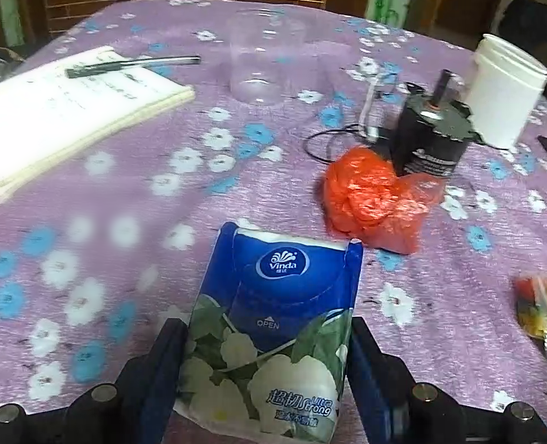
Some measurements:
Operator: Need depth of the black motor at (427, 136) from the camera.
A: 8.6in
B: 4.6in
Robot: A
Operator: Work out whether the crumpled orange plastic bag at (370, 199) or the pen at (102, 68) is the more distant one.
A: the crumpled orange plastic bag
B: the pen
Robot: B
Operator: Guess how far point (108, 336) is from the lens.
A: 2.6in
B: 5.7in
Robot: B
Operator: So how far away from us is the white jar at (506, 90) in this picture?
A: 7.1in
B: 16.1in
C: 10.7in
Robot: C
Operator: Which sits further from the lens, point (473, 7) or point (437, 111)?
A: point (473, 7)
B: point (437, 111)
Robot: A
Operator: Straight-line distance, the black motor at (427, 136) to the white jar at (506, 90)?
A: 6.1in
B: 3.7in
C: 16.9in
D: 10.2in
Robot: A
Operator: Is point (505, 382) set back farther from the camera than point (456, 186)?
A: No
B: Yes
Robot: A
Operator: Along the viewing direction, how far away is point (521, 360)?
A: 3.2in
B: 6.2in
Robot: B
